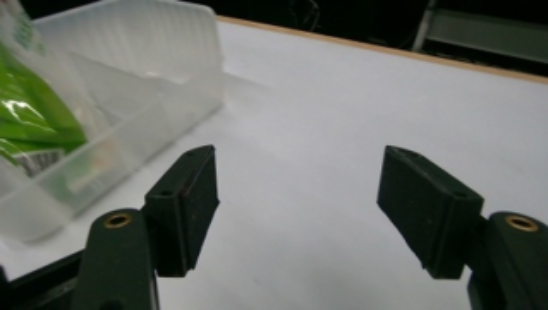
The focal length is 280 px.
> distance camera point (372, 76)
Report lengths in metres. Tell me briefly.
From where the picture was taken, point (372, 76) is about 0.342 m away.
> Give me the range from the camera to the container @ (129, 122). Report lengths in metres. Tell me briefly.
The distance between the lens and the container @ (129, 122) is 0.212 m.
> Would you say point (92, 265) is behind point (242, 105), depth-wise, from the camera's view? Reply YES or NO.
NO.
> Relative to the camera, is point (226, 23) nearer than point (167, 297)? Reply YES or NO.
NO.
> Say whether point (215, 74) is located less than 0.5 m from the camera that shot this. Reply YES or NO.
YES.
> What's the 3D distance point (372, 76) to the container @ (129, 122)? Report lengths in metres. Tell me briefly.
As the crow flies, point (372, 76) to the container @ (129, 122) is 0.273 m.
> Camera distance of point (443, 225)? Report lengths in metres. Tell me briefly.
Point (443, 225) is at a depth of 0.071 m.
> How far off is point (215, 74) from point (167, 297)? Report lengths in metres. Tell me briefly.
As the crow flies, point (167, 297) to point (215, 74) is 0.191 m.
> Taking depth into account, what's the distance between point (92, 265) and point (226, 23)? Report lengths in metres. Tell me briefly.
Between point (92, 265) and point (226, 23), the distance is 0.501 m.
